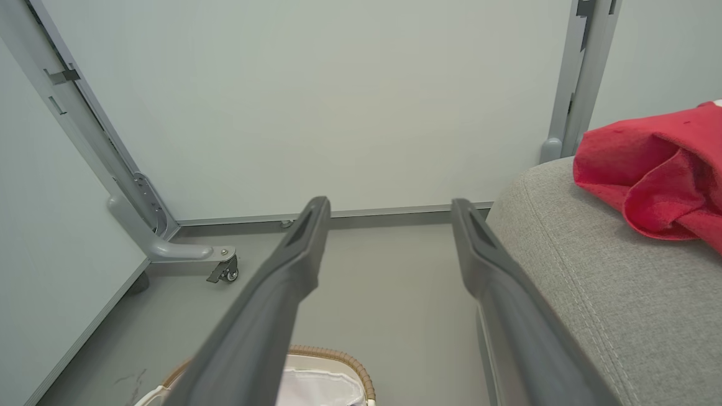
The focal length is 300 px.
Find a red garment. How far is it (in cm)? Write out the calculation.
Location: (679, 167)
Endpoints: (662, 238), (713, 101)
Apparent span = √((713 − 662)² + (238 − 101)²) = 146 px
Physical span ≈ 11.0 cm
Depth = focal length × physical span ÷ apparent span = 300 × 11.0 ÷ 146 = 22.6 cm
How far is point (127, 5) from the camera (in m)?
0.53
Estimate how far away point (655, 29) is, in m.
0.51
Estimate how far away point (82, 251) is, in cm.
56.4
